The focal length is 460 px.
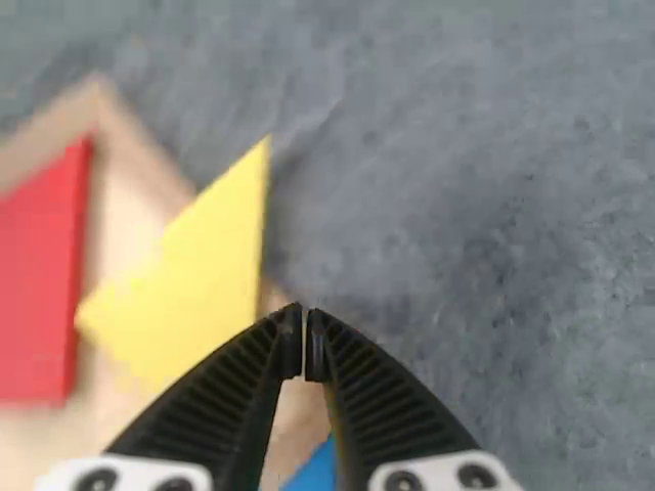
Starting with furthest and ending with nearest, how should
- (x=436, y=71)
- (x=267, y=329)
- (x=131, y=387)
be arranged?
(x=436, y=71) > (x=131, y=387) > (x=267, y=329)

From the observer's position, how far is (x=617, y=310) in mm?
190

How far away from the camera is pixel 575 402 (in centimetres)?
18.6

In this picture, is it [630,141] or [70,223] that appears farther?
[630,141]

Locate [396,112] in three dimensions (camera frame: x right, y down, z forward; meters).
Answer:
(0.026, -0.045, 0.163)

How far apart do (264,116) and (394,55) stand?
5.2 cm

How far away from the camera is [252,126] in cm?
15.0

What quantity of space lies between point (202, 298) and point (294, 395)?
0.142 feet

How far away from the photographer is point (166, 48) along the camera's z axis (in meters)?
0.14

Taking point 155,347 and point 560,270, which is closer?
point 155,347

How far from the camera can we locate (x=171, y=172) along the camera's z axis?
0.14 meters

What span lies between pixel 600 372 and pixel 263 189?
0.15 m

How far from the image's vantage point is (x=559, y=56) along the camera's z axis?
182 mm

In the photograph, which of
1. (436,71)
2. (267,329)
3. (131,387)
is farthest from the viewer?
(436,71)

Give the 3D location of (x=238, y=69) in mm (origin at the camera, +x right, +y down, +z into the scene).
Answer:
(-27, -55, 149)

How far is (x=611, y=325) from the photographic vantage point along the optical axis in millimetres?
190

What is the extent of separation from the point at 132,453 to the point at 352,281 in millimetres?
95

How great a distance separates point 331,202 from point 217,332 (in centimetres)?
5.6

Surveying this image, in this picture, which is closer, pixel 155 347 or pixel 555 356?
pixel 155 347

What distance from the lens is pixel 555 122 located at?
182mm

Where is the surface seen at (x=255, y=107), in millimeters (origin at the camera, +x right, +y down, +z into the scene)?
(-22, -43, 150)

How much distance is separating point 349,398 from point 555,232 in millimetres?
126

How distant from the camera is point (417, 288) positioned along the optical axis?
0.17 metres
